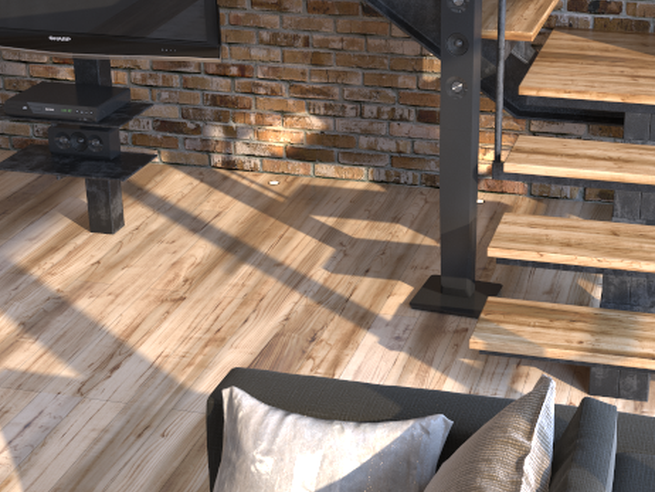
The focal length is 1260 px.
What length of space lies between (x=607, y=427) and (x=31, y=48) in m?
3.00

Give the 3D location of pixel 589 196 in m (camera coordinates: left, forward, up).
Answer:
(-1.09, 5.18, 0.21)

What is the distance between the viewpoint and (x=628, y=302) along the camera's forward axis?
387cm

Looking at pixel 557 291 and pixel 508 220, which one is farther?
pixel 557 291

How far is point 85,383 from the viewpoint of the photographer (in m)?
3.91

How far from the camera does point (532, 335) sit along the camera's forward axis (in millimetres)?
3705

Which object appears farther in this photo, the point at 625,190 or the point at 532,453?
the point at 625,190

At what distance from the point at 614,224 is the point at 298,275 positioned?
3.94ft

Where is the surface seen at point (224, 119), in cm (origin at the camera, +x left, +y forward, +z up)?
(45, 556, 55)

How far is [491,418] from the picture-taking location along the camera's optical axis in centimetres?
252

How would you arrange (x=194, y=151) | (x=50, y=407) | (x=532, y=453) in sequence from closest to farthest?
1. (x=532, y=453)
2. (x=50, y=407)
3. (x=194, y=151)

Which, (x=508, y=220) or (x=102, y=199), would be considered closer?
(x=508, y=220)

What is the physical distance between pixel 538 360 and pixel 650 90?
38.8 inches

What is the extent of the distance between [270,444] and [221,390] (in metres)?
0.19

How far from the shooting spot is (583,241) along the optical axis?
152 inches

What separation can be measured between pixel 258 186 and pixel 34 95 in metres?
1.15

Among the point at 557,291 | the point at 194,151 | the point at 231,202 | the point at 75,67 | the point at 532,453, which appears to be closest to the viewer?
the point at 532,453

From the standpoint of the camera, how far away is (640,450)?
2402 millimetres

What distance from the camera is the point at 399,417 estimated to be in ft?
8.35

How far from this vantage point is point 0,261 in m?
4.77

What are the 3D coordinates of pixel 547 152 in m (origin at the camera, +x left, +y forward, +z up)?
(-0.73, 4.10, 0.31)

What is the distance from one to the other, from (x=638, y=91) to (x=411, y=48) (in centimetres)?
132

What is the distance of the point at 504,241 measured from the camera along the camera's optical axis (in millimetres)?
3889
